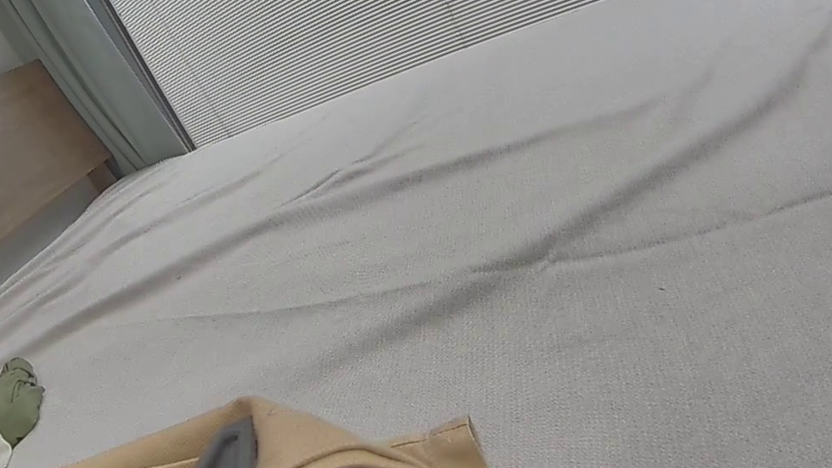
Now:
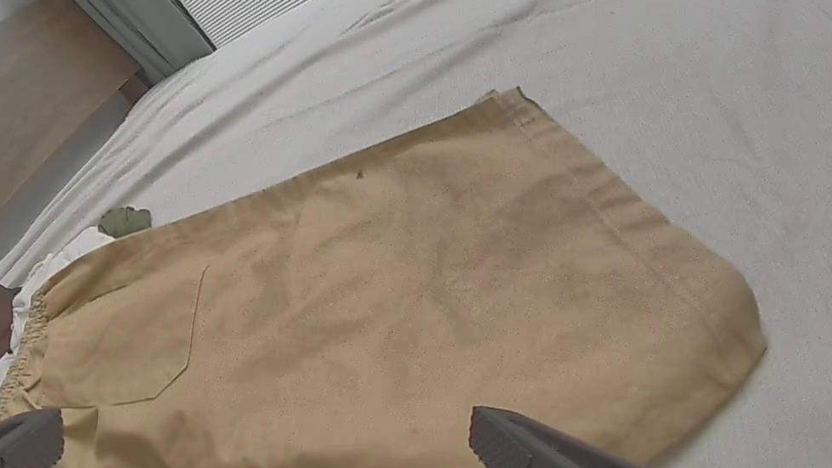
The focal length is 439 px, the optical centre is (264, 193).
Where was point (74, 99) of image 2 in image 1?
[32, 184]
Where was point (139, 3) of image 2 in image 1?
[116, 91]
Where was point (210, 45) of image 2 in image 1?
[187, 143]
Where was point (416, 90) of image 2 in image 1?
[365, 352]
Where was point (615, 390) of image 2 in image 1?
out of view
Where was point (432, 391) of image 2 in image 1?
out of view
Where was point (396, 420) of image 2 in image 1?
out of view
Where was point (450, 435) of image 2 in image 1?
out of view
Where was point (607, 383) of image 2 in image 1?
out of view
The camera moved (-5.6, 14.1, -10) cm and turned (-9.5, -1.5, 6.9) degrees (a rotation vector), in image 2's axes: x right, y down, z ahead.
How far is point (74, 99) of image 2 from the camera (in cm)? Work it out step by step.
Same point in image 1: (32, 184)
Lens distortion: too large to triangulate
Depth by eye: about 123.5 cm
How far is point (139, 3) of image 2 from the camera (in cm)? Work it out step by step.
Same point in image 1: (116, 91)
Lens distortion: too large to triangulate
Depth by eye: about 125.0 cm
